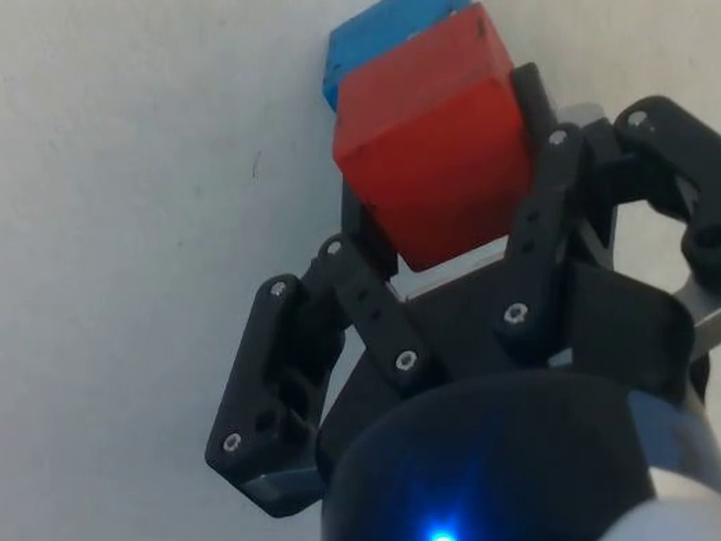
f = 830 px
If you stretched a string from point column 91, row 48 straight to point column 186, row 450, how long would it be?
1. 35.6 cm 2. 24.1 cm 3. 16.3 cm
2
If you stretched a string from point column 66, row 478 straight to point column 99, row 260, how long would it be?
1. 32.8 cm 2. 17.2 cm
2
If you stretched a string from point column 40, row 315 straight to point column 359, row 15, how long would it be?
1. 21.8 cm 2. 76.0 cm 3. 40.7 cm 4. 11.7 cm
1
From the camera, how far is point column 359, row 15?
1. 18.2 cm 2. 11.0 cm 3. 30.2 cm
3
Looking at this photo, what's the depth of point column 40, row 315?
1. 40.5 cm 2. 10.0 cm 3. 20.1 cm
1
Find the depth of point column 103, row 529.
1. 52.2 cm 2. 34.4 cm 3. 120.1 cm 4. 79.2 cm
1
